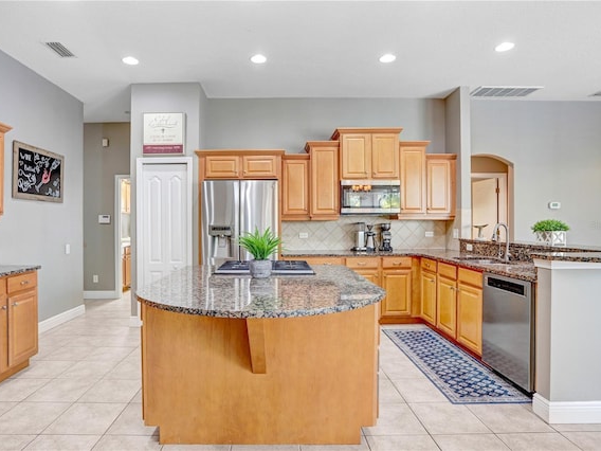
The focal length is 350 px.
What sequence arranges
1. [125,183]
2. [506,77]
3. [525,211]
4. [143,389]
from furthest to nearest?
[125,183]
[525,211]
[506,77]
[143,389]

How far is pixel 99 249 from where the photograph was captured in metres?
5.89

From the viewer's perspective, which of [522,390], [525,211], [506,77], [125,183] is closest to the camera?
[522,390]

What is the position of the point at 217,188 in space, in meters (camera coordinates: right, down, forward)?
(-1.00, -0.44, 4.17)

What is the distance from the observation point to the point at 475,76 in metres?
4.29

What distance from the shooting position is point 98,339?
3.81 m

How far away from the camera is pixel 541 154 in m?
5.19

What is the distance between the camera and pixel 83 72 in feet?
13.0

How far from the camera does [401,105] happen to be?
5020 millimetres

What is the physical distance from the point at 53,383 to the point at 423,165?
4573mm

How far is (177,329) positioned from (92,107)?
4619 millimetres

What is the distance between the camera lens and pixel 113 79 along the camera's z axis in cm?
420

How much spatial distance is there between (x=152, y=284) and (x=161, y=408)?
0.68 m

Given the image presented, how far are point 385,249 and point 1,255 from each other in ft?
14.3

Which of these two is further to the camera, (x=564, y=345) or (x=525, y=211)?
(x=525, y=211)

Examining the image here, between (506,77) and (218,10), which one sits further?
(506,77)

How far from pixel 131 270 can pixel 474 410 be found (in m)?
3.95

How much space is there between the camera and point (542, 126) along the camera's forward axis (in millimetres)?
5178

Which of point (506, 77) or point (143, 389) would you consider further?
point (506, 77)

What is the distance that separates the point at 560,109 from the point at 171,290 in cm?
593

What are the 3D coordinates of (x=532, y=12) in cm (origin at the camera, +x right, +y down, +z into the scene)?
(194, -178, 298)

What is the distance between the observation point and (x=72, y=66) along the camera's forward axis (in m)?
3.79

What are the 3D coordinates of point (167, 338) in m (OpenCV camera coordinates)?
(-0.73, 0.62, 1.90)
